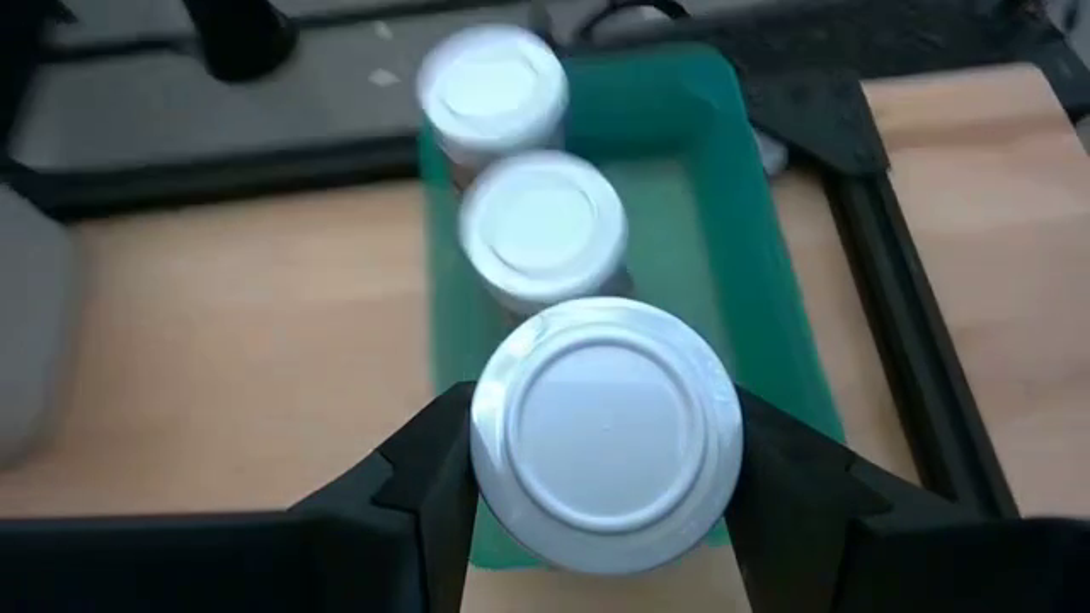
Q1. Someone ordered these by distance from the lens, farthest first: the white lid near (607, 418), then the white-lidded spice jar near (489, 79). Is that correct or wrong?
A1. Wrong

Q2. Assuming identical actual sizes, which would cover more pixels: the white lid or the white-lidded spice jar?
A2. The white lid

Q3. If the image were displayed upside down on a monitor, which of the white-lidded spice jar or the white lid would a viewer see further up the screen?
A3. The white lid

